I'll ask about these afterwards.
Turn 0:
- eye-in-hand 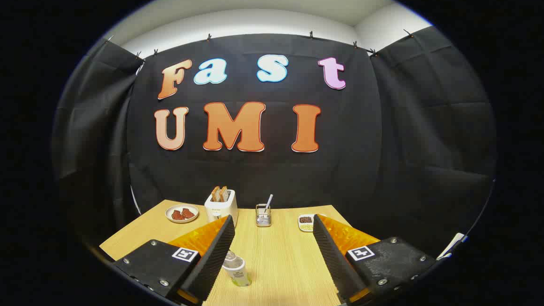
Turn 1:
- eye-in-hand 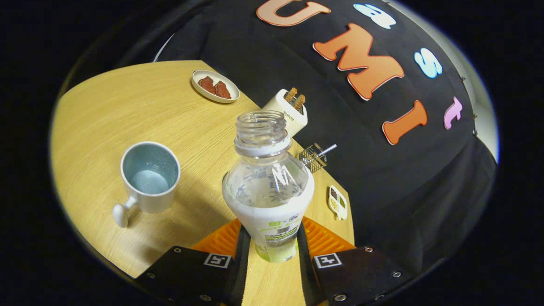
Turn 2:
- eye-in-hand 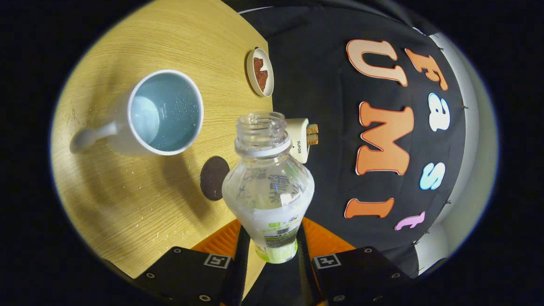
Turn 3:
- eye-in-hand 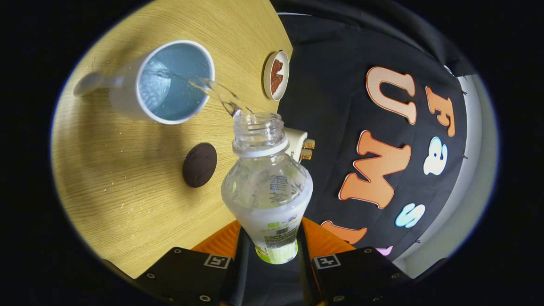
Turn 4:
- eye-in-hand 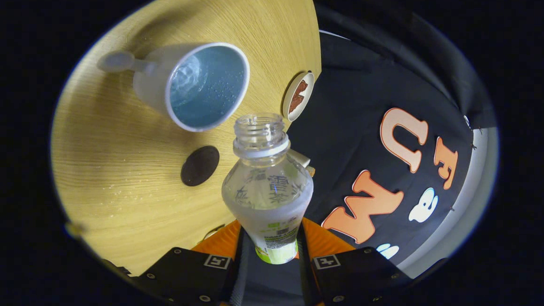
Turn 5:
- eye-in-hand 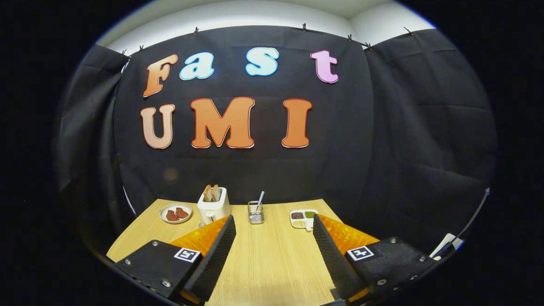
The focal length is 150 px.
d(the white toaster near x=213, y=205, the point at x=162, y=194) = 61.9 cm
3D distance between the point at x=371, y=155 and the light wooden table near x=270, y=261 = 86.5 cm
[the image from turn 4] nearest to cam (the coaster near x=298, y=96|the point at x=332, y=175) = the coaster near x=298, y=96
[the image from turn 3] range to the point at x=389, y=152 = 53.5 cm
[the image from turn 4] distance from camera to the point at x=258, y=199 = 7.8 cm
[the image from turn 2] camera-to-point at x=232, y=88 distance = 38.2 cm
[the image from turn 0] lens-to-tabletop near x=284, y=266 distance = 35.5 cm
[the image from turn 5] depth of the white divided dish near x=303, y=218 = 65.8 cm
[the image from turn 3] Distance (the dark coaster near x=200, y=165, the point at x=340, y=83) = 66.2 cm
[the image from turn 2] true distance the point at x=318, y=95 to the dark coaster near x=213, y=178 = 54.8 cm
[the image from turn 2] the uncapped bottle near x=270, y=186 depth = 8.0 cm
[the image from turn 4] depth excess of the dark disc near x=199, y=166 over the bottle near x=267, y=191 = 21.7 cm
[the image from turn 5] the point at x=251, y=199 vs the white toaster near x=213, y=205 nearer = the white toaster near x=213, y=205
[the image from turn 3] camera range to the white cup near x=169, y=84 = 14.6 cm
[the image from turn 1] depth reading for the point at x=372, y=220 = 75.5 cm
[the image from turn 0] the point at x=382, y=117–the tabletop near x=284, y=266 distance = 102.1 cm
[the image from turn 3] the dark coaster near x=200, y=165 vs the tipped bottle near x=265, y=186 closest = the tipped bottle
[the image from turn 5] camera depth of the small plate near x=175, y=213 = 64.4 cm
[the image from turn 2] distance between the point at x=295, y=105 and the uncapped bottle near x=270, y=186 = 61.5 cm
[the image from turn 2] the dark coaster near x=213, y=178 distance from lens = 29.9 cm
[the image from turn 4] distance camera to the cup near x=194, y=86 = 14.6 cm
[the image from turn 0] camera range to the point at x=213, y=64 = 77.4 cm
